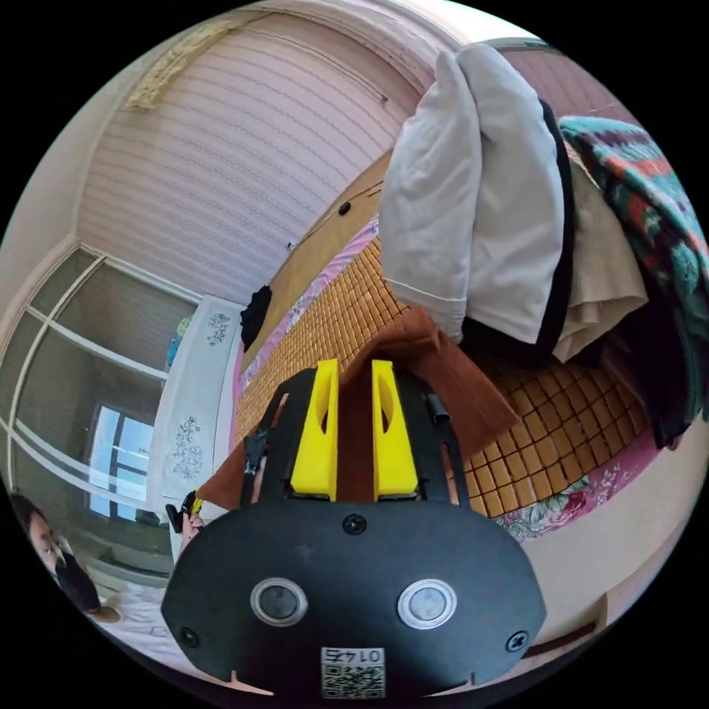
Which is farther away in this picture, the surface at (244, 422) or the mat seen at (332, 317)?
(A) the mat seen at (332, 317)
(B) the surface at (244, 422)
B
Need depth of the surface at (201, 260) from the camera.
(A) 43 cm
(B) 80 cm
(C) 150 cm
C
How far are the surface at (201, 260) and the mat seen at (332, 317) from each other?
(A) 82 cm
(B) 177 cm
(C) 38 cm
B
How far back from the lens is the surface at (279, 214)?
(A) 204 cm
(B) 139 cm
B
